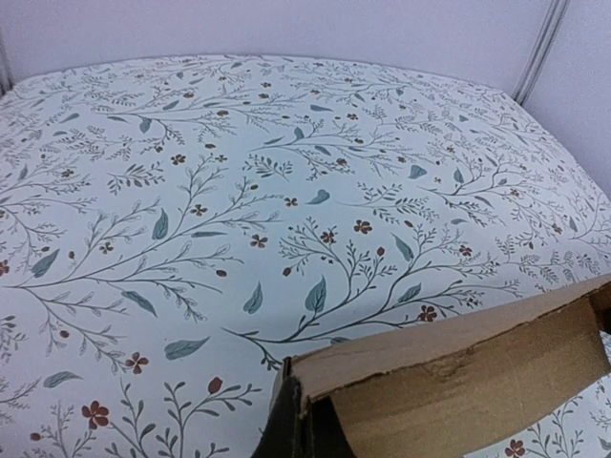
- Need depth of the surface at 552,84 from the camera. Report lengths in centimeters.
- Roughly 57.5cm from the viewpoint.
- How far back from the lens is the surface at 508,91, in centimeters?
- Its depth is about 67.7cm.
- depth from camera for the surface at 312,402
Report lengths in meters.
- It's about 0.075m away.
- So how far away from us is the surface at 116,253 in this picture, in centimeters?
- Somewhere near 23.3cm.
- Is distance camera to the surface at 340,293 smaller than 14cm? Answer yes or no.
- no
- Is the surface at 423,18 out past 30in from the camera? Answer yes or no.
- no
